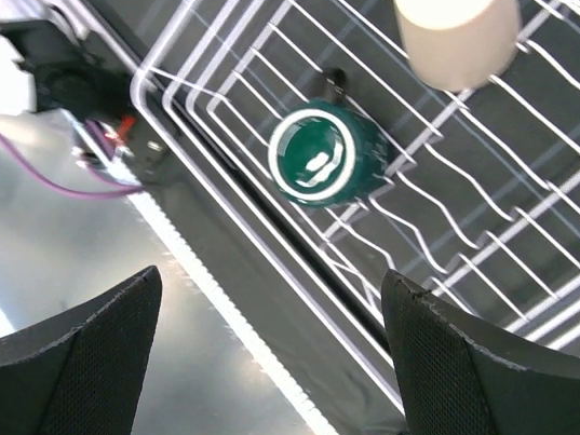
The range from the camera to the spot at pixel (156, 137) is 0.509m.
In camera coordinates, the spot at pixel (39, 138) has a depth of 0.601m.
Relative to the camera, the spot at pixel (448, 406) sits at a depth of 0.091m.
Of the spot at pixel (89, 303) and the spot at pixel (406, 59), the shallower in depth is the spot at pixel (89, 303).
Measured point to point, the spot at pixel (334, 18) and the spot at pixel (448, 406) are 0.407m apart.
